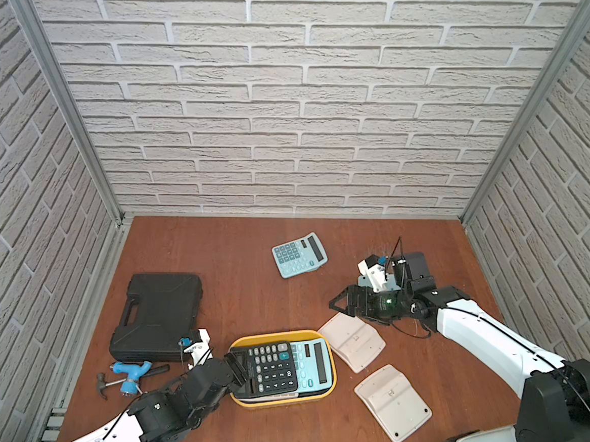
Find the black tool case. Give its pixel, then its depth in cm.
(161, 309), 94.5 cm
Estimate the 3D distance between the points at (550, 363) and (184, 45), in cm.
92.5
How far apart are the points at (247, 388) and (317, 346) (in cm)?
18.9
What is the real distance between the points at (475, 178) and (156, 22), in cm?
99.3
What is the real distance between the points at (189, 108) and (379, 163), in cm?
57.6
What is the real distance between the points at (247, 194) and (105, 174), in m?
0.442
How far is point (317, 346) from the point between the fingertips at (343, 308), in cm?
11.1
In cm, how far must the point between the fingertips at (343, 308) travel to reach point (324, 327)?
12.8
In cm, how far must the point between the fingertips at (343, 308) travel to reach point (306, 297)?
19.0
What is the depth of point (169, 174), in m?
1.142
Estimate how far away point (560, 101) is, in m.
0.870
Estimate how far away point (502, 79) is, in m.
0.914
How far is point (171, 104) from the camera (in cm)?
96.4
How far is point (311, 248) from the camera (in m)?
1.112
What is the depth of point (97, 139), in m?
1.042
